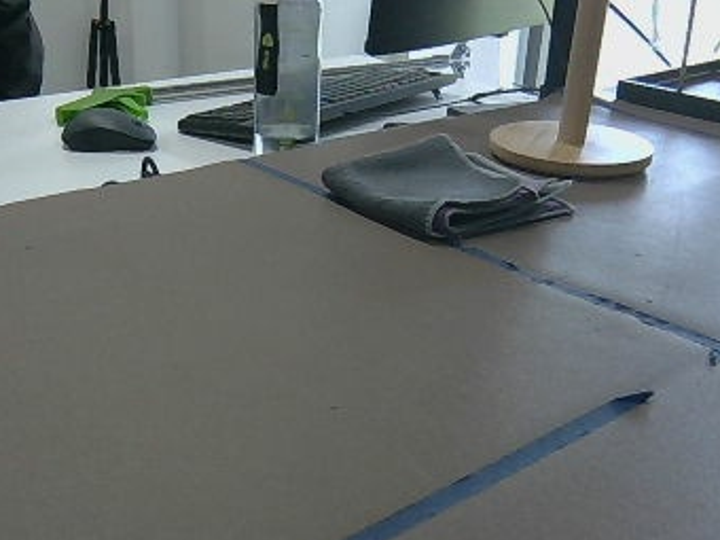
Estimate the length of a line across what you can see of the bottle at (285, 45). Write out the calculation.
Physical span: about 6.2 cm
Endpoints: (257, 45), (318, 45)
Span in the image = 318 - 257 = 61 px
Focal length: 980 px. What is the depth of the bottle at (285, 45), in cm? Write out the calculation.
Depth = focal length * physical span / span in the image = 980 * 6.2 / 61 = 99.6 cm
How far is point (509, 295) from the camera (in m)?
0.541
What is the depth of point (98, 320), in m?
0.494
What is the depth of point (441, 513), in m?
0.358
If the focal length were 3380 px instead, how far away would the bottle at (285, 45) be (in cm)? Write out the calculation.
Depth = focal length * physical span / span in the image = 3380 * 6.2 / 61 = 343.5 cm
